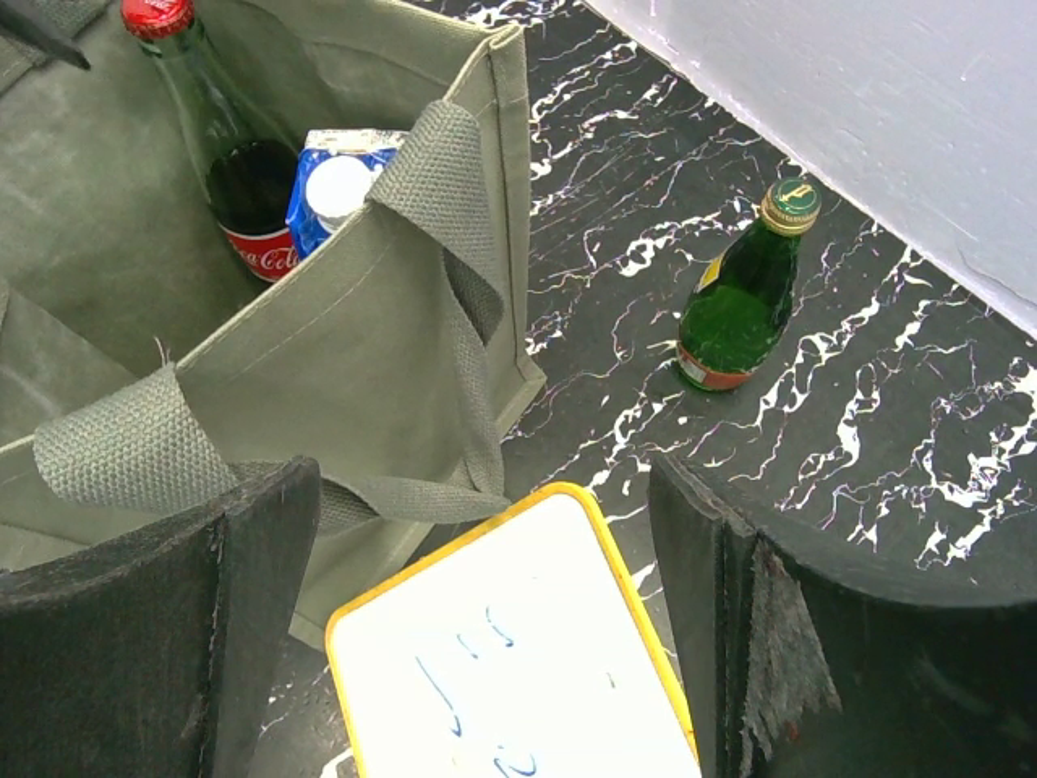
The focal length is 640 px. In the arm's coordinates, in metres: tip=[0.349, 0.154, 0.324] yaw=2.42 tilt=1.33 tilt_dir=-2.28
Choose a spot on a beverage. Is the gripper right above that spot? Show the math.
Beverage: pixel (739, 303)
Going straight down, the gripper lands at: (514, 593)
Error right in the image ≈ 0.139 m
Error up in the image ≈ 0.168 m
Image right, in the arm's axes = (cos(yaw), sin(yaw)) = (cos(2.42), sin(2.42)) = (-0.751, 0.661)
Image up, in the arm's axes = (-sin(yaw), cos(yaw)) = (-0.661, -0.751)
Move = error right × image right + error up × image up = 0.139 × (-0.751, 0.661) + 0.168 × (-0.661, -0.751) = (-0.215, -0.034) m
New position = tip + move = (0.349, 0.154) + (-0.215, -0.034) = (0.134, 0.120) m
Distance to move = √((-0.215)² + (-0.034)²) = 0.218 m
Lined up (within 0.02 m)? 0.218 ≥ 0.02, so no
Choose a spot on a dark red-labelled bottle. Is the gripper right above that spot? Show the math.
Dark red-labelled bottle: pixel (238, 149)
Going straight down, the gripper lands at: (514, 593)
Error right in the image ≈ -0.147 m
Error up in the image ≈ 0.222 m
Image right, in the arm's axes = (cos(yaw), sin(yaw)) = (cos(2.42), sin(2.42)) = (-0.751, 0.661)
Image up, in the arm's axes = (-sin(yaw), cos(yaw)) = (-0.661, -0.751)
Move = error right × image right + error up × image up = -0.147 × (-0.751, 0.661) + 0.222 × (-0.661, -0.751) = (-0.036, -0.264) m
New position = tip + move = (0.349, 0.154) + (-0.036, -0.264) = (0.313, -0.110) m
Distance to move = √((-0.036)² + (-0.264)²) = 0.266 m
Lined up (within 0.02 m)? 0.266 ≥ 0.02, so no
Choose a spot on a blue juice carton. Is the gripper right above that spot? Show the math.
Blue juice carton: pixel (341, 161)
Going straight down, the gripper lands at: (514, 593)
Error right in the image ≈ -0.070 m
Error up in the image ≈ 0.160 m
Image right, in the arm's axes = (cos(yaw), sin(yaw)) = (cos(2.42), sin(2.42)) = (-0.751, 0.661)
Image up, in the arm's axes = (-sin(yaw), cos(yaw)) = (-0.661, -0.751)
Move = error right × image right + error up × image up = -0.070 × (-0.751, 0.661) + 0.160 × (-0.661, -0.751) = (-0.053, -0.166) m
New position = tip + move = (0.349, 0.154) + (-0.053, -0.166) = (0.296, -0.012) m
Distance to move = √((-0.053)² + (-0.166)²) = 0.174 m
Lined up (within 0.02 m)? 0.174 ≥ 0.02, so no
